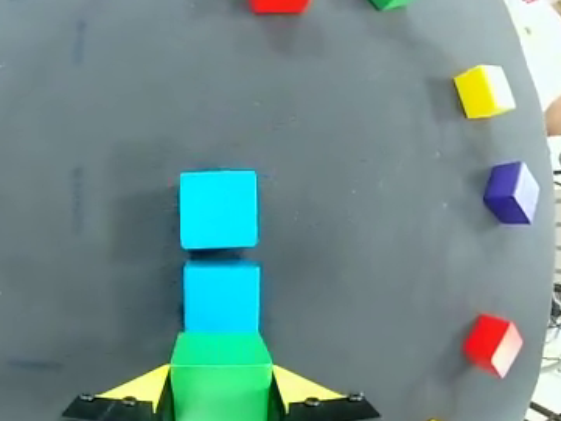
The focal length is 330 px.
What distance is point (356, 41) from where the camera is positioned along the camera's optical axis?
0.597ft

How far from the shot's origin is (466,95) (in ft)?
0.637

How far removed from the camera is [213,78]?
15.8cm

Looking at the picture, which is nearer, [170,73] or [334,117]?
[170,73]

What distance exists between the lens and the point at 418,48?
196 millimetres

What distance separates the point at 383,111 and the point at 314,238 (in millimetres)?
87

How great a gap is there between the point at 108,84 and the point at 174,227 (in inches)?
3.30

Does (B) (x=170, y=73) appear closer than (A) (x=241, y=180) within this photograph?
No

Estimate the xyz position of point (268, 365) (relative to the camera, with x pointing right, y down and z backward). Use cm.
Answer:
(-0.3, 4.7, -9.3)

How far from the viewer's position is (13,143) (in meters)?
0.128

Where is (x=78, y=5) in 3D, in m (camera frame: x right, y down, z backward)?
(-0.112, -0.129, -0.141)

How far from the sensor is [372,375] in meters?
0.171

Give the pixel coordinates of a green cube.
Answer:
[221,414]

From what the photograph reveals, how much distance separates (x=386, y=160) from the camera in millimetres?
180

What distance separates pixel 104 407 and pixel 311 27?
206 millimetres

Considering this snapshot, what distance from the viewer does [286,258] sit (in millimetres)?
161

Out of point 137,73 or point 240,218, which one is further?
point 137,73

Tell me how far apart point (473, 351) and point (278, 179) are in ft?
0.574
